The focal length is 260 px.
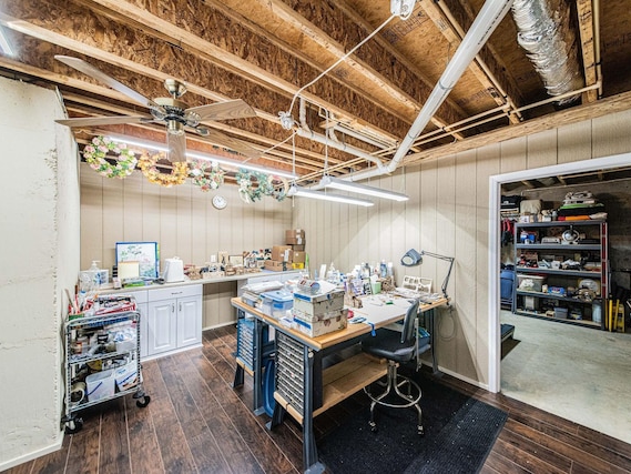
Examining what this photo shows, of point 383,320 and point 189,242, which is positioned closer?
point 383,320

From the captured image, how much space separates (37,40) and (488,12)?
8.87 feet

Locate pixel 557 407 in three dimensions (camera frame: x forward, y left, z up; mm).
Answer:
(2356, -2341, -1648)

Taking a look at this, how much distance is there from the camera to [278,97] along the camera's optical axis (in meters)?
2.39

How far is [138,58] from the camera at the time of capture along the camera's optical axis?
1.69m

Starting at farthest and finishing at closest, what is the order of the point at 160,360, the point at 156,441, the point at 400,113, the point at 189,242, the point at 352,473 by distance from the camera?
the point at 189,242 > the point at 160,360 > the point at 400,113 > the point at 156,441 > the point at 352,473

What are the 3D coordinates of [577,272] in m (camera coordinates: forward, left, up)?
(4.68, -5.05, -0.68)

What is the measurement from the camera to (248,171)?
4.04 metres

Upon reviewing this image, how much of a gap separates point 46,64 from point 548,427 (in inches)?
187

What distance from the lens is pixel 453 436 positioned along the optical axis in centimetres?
206

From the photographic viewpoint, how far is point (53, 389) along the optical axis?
2070mm

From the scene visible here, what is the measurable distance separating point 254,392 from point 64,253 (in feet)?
6.85

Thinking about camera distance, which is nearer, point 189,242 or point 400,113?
point 400,113

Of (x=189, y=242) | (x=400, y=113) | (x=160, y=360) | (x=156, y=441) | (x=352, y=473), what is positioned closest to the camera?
(x=352, y=473)

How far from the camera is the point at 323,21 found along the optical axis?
1.42 m

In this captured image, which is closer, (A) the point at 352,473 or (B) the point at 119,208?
(A) the point at 352,473

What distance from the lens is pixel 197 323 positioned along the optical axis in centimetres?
391

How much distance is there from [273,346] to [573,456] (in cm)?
250

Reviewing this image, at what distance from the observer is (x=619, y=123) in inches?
76.4

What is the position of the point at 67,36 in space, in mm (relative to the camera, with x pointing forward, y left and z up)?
(1494, 1384, 1124)

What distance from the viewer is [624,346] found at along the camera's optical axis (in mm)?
3632

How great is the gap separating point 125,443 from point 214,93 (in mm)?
2850

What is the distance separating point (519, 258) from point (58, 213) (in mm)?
7633
